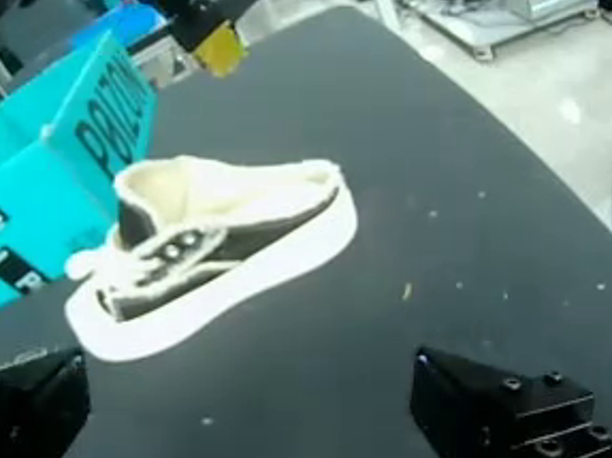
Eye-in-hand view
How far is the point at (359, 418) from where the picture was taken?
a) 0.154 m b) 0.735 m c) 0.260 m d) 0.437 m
c) 0.260 m
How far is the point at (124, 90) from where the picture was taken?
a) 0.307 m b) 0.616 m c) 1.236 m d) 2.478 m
b) 0.616 m
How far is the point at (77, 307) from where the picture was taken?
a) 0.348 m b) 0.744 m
a) 0.348 m
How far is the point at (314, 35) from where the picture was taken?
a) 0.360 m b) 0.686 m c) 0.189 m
b) 0.686 m
